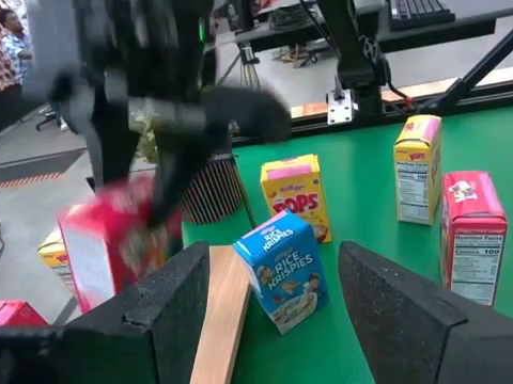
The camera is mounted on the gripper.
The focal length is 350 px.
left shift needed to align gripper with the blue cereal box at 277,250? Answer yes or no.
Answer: no
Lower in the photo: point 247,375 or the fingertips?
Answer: point 247,375
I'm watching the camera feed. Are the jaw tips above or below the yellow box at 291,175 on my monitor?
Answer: below
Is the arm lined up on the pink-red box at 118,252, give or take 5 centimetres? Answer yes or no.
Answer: no
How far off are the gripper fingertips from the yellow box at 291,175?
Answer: 31.9 centimetres
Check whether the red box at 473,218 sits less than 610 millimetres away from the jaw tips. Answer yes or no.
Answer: yes
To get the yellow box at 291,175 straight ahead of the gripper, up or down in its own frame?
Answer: down
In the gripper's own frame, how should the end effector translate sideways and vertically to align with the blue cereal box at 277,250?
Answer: right 2.1 centimetres and down 10.7 centimetres
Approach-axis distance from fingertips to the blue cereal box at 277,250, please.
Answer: 19.7 centimetres
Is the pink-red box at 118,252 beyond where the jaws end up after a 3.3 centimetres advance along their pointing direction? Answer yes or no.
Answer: yes
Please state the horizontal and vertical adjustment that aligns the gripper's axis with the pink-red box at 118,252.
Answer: left 8.3 centimetres and down 4.4 centimetres
